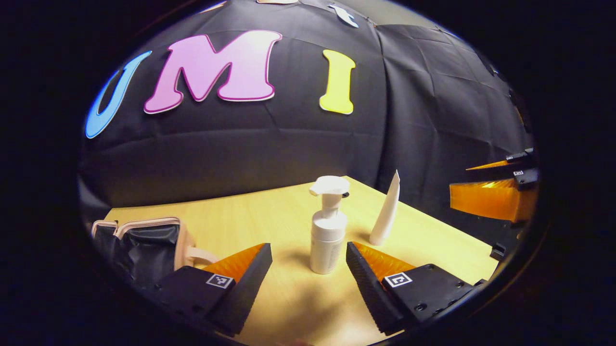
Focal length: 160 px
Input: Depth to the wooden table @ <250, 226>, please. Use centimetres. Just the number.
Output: 33.3
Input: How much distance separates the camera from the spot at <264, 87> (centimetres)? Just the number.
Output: 35.3
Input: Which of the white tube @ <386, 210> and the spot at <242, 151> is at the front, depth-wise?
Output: white tube @ <386, 210>
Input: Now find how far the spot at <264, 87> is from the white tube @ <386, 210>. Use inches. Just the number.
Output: 17.7
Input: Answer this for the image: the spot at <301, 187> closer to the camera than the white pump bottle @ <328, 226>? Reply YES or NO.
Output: NO.
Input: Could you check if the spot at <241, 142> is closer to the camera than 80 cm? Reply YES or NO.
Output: YES.
